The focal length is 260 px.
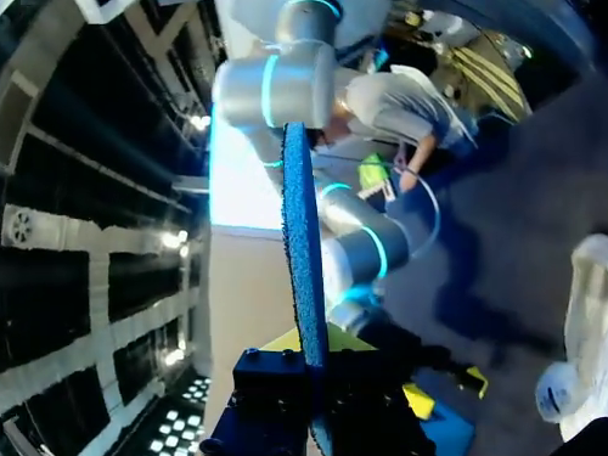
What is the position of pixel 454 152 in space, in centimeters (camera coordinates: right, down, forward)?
(68.8, -34.9, 100.5)

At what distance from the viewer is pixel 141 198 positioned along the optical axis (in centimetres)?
482.9

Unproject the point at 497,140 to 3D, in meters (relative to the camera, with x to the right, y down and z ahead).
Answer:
(0.412, -0.188, 0.412)

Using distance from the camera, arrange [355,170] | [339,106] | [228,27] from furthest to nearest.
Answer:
1. [228,27]
2. [355,170]
3. [339,106]

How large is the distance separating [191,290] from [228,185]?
18.231 feet

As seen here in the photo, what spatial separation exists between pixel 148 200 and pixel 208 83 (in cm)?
329.1

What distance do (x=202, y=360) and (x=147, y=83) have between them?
7463mm

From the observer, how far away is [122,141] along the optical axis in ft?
12.956

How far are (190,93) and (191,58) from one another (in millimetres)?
940

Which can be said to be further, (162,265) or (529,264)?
(162,265)

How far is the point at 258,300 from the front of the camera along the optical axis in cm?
240.7

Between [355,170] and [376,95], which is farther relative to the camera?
[355,170]

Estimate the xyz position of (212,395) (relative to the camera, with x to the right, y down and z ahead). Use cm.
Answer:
(-98.6, 174.4, 214.9)

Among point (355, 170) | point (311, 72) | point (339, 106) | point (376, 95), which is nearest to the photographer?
point (311, 72)

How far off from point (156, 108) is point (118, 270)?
358.8 centimetres

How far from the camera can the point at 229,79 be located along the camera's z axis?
317 millimetres

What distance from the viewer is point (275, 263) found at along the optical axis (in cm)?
237.9

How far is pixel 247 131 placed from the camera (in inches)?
16.92

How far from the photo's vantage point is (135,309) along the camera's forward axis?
15.287 feet

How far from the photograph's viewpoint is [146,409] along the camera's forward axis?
4406 mm

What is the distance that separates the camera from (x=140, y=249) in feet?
16.049

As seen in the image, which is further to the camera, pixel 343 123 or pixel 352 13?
pixel 343 123

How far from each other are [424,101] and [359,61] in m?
1.744
